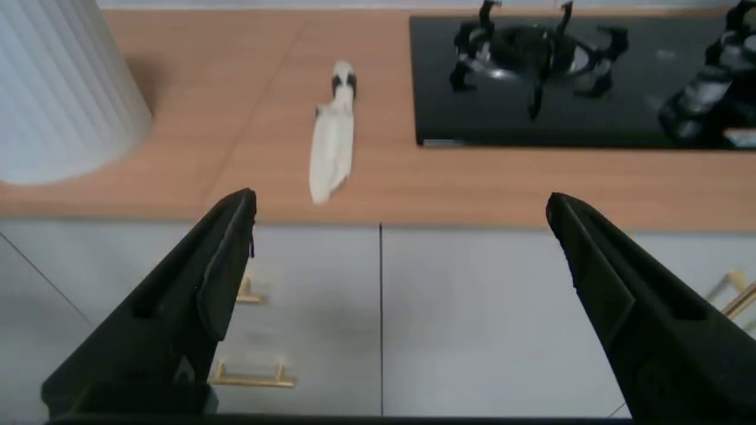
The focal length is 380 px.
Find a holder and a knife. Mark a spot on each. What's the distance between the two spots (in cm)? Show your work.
Holder: pixel (60, 87), depth ≈ 32.8 cm
Knife: pixel (333, 133), depth ≈ 37.8 cm
Gap in the image plane ≈ 23.3 cm
Depth gap = 37.8 − 32.8 = 5.0 cm
Total distance = √(gap in the image plane² + depth gap²) = √(23.3² + 5.0²) = 23.8 cm
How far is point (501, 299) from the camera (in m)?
0.409
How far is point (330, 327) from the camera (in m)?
0.475
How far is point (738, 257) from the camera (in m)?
0.341
